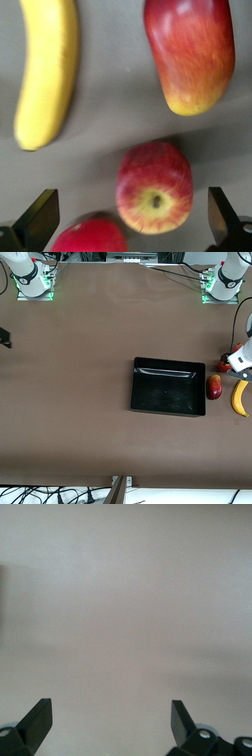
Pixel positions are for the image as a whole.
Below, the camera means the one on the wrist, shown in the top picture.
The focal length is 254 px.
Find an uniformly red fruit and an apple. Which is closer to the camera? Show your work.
Uniformly red fruit: pixel (91, 238), depth ≈ 23.4 cm
Apple: pixel (154, 196), depth ≈ 19.8 cm
Comparison: 19.8 < 23.4
Closer: apple
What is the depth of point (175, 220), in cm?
19.9
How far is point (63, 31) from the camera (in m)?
0.20
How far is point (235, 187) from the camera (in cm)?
25.9
